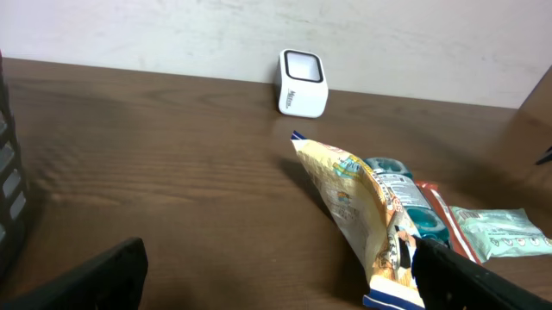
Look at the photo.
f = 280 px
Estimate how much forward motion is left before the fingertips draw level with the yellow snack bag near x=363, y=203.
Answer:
5.7 inches
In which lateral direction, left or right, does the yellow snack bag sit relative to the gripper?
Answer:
right
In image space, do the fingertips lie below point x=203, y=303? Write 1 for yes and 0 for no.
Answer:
0
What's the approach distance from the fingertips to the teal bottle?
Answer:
10.1 inches
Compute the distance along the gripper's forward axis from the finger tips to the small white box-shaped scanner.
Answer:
17.0 inches
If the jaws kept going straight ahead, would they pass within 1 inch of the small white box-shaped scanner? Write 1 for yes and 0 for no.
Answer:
0
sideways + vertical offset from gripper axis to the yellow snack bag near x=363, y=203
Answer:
3.2 inches right, 3.3 inches down
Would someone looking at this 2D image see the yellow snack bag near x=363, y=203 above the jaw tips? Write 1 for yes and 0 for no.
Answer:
1
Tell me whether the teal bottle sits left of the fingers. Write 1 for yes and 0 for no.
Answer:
0
